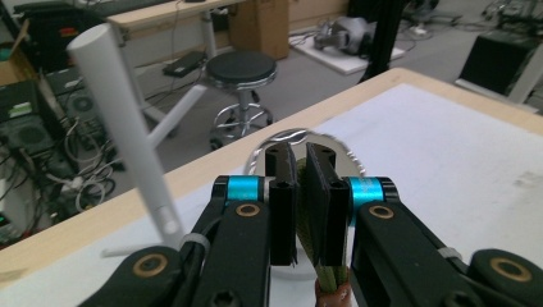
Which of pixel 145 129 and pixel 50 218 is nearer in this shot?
pixel 145 129

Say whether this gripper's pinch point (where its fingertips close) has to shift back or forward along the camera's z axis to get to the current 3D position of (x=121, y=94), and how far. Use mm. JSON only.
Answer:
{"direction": "forward", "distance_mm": 36}

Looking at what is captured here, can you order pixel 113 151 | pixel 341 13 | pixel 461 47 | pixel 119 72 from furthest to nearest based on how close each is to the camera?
pixel 341 13 > pixel 461 47 > pixel 113 151 > pixel 119 72

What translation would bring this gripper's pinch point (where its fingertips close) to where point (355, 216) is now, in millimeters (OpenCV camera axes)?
(15, 11, -33)

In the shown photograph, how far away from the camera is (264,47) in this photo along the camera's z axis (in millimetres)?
2262

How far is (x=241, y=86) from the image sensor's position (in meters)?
1.15

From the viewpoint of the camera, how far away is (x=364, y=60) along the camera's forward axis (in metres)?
2.26

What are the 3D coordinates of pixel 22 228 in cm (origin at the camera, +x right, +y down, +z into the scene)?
(-98.0, 29.4, 108.5)

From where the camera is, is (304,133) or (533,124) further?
(533,124)

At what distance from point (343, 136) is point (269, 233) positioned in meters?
0.45

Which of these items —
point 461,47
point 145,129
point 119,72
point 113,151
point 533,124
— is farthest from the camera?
point 461,47

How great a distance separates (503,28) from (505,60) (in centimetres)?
173.3

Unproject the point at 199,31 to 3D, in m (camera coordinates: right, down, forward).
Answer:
(-0.495, -0.836, 1.891)

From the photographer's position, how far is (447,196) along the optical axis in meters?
0.39

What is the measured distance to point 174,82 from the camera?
2.11 meters

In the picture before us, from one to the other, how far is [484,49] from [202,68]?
2.00 m

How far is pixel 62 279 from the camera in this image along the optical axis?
309 millimetres

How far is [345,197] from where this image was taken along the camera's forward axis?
0.254 ft

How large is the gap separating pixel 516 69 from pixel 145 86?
246.7 centimetres

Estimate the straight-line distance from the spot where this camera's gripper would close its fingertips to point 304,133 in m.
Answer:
0.20

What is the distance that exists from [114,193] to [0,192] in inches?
15.20

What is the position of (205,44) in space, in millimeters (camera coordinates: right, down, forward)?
(-455, -754, 1906)

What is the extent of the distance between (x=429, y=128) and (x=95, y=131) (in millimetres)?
1537

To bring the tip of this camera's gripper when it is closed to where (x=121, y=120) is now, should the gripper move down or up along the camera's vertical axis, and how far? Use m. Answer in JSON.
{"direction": "up", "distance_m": 0.026}

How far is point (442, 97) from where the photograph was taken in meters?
0.60

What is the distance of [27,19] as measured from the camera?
70.91 inches

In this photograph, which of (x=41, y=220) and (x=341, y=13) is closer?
(x=41, y=220)
